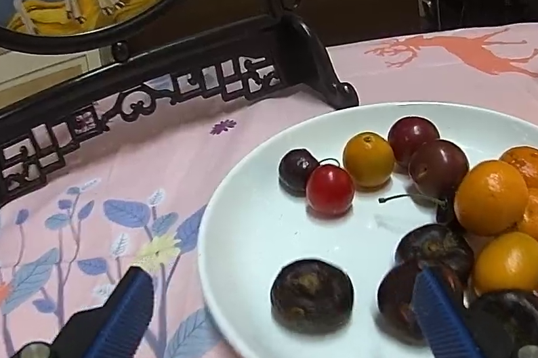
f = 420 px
If the fingers spread to 7 centimetres, is the dark fruit at column 309, row 292 too wide for them? (Y/N)

N.

Which side of the image would the dark fruit at column 309, row 292 move toward on its way to the orange at column 490, row 197, the left or the right?

Right.

Which vertical direction in the frame gets the orange at column 490, row 197 over to the dark fruit at column 309, row 292?

Down.

